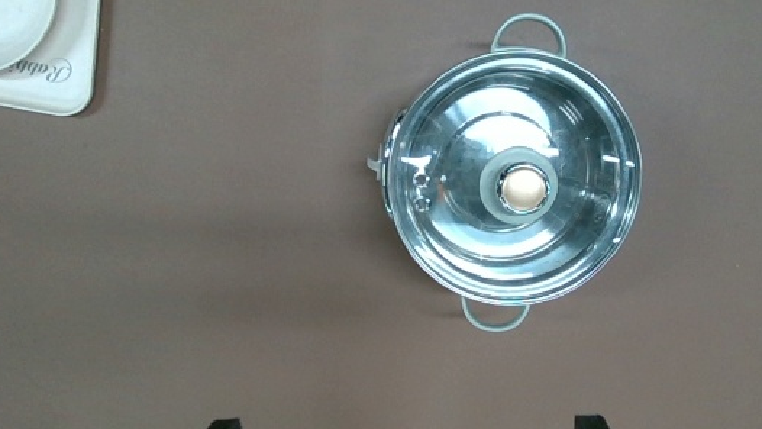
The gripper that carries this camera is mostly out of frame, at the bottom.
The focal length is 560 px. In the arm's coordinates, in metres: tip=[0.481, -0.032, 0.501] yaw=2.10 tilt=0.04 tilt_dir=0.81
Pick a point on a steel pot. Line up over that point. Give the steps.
Steel pot: pixel (509, 168)
Spot straight below the gripper: (427, 220)
Offset right in the image: about 0.071 m
Offset up in the image: about 0.054 m
Image right, in the arm's axes = (cos(yaw), sin(yaw)) = (cos(2.10), sin(2.10)) = (-0.505, 0.863)
Image up, in the arm's axes = (-sin(yaw), cos(yaw)) = (-0.863, -0.505)
Move = offset right * image right + offset up * image up = 0.071 * (-0.505, 0.863) + 0.054 * (-0.863, -0.505) = (-0.082, 0.034) m
Goal = tip + move = (0.481, -0.032) + (-0.082, 0.034) = (0.399, 0.002) m
Distance to move = sqrt((-0.082)^2 + 0.034^2) = 0.089 m
Already lined up (within 0.02 m)? 0.089 >= 0.02, so no
